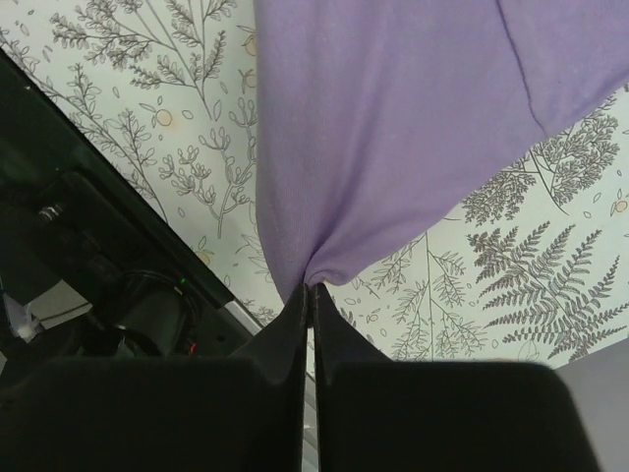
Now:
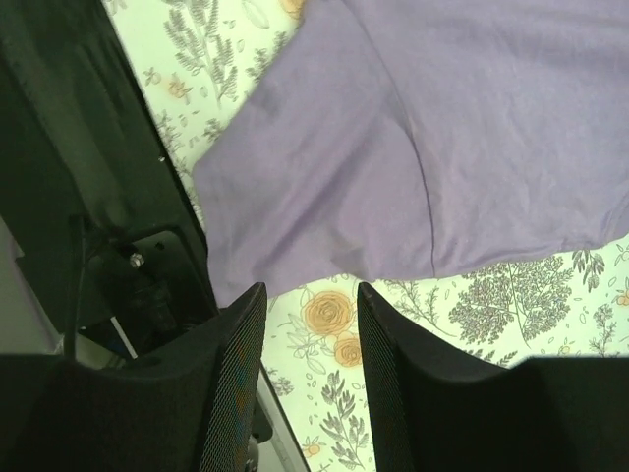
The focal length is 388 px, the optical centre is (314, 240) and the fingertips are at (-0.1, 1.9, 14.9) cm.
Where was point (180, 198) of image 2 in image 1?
[70, 129]
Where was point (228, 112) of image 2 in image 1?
out of view
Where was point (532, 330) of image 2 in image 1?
[565, 190]
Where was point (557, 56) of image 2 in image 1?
out of view
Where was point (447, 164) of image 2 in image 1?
out of view
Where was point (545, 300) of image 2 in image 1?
[578, 144]
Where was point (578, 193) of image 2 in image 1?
out of view
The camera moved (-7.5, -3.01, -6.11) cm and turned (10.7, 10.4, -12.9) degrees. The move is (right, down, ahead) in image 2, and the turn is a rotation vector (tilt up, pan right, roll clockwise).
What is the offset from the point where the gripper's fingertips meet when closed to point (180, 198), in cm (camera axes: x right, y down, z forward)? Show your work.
Match in image 1: (70, 129)
Lens distortion: small
Corrected for the turn = (70, 129) rotated by (-10.7, -10.4, 12.9) degrees = (2, 131)
Parallax in x = 2 - 180 = -178 px
Pixels from centre = 2 - 314 = -312 px
Depth = (focal length × move right - pixels from centre × move ahead) / parallax = (388 × (-7.5) - (-312) × (-6.11)) / (-178) = (-2910 - 1906.32) / (-178) = -4816.32 / (-178) = 27.1 cm
Right of the camera ≈ -9.5 cm
Down from the camera ≈ -3.0 cm
From the fingertips = (right, down, depth) - fingertips = (-9.5, -3.0, 27.1) - (-0.1, 1.9, 14.9) = (-9.4, -4.9, 12.2) cm
Between the fingers? no
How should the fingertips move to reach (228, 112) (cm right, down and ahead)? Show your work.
Match in image 1: out of view, so can't triangulate
Estimated depth ≈ 25.3 cm
Right of the camera = (x - centre x) × depth / focal length = (228 - 314) × 25.3 / 388 = -5.6 cm
Down from the camera = (y - centre y) × depth / focal length = (112 - 240) × 25.3 / 388 = -8.3 cm
From the fingertips = (right, down, depth) - fingertips = (-5.6, -8.3, 25.3) - (-0.1, 1.9, 14.9) = (-5.5, -10.2, 10.4) cm
Between the fingers? no
